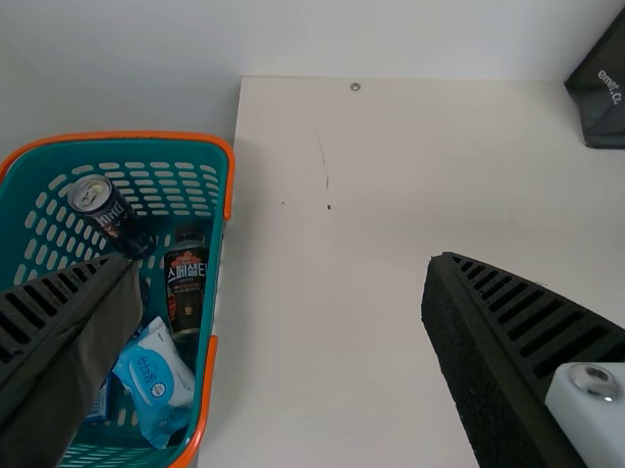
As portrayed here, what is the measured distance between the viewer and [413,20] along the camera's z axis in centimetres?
50.9

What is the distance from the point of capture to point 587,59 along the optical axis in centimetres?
54.6

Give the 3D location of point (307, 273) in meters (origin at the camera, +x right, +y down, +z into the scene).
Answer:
(-0.006, 0.046, 0.460)

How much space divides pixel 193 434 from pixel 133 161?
0.353m

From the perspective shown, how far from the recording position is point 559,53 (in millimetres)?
551

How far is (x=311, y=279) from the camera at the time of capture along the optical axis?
45.7cm

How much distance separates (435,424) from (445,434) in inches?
0.47

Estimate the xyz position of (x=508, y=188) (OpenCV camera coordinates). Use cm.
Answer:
(25.4, -6.0, 51.4)

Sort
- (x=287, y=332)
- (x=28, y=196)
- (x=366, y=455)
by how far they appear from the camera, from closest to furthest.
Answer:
(x=366, y=455)
(x=287, y=332)
(x=28, y=196)

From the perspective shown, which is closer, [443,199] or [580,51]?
[443,199]

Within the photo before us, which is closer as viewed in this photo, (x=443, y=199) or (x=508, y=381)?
(x=508, y=381)

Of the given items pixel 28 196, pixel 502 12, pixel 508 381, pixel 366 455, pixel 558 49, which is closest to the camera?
pixel 508 381

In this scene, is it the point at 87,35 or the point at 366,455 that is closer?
the point at 366,455

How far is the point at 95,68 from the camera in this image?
574 mm

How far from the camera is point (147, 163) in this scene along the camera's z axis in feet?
1.717

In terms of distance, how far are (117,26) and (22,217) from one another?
27.4 cm

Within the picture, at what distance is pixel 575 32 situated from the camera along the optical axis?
52.2cm

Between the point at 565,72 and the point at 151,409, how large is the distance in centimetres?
72.6

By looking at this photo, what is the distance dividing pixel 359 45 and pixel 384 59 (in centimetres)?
4.6

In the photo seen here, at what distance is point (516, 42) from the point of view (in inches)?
21.11

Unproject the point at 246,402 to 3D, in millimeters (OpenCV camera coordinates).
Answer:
(-67, 169, 400)

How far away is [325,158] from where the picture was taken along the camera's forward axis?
0.529m

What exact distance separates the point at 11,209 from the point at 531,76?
713 millimetres
